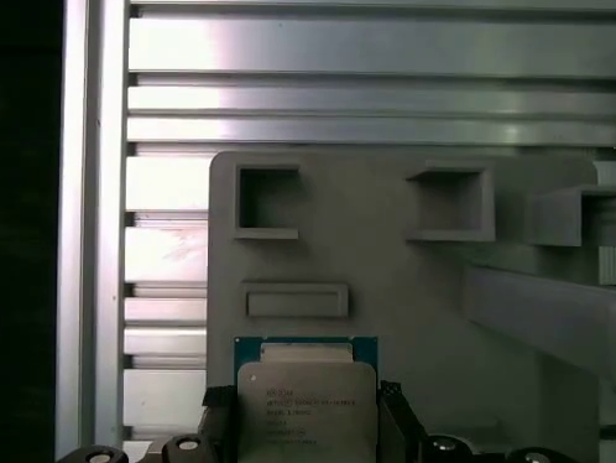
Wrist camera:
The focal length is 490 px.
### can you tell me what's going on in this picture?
a black gripper is holding a processor with a metal lid in front of a grey fixture that has raised brackets on it.

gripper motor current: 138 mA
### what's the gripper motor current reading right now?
the gripper motor current is 138 mA.

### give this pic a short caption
gripper holding a computer chip

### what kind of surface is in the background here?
it's a shiny ridged metal surface with long grooves running across it.

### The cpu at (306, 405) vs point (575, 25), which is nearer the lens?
The cpu at (306, 405)

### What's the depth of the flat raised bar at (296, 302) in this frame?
~10.3 inches

